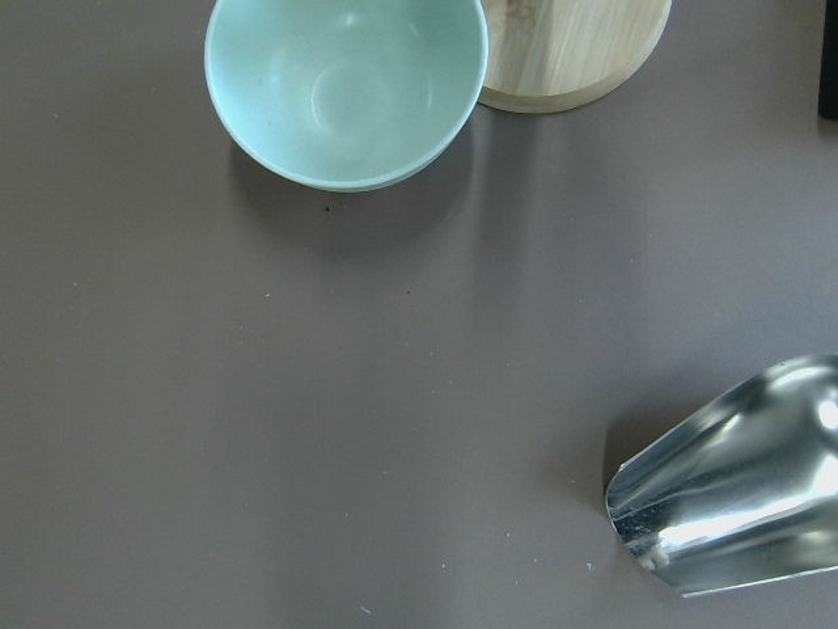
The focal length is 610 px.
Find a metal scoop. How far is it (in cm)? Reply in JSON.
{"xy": [726, 505], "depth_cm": 29.0}
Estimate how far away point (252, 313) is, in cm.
33.2
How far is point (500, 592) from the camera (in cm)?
31.3
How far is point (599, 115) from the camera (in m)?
0.331
